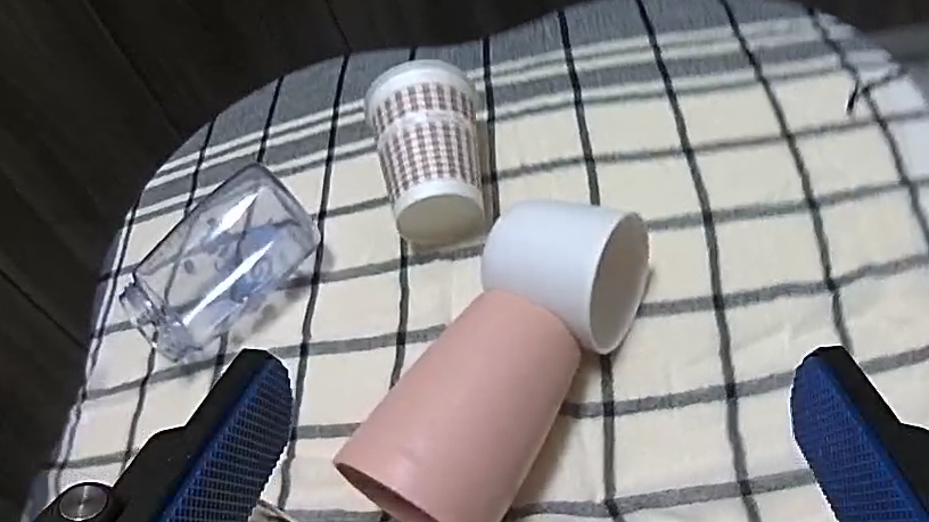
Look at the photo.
Q1. Against the smooth pink cup at 445,456, is the white cup at 577,261 down or up in the picture?
A1. up

Q2. Is the white cup at 577,261 wider than 8cm across? Return a boolean.
A2. false

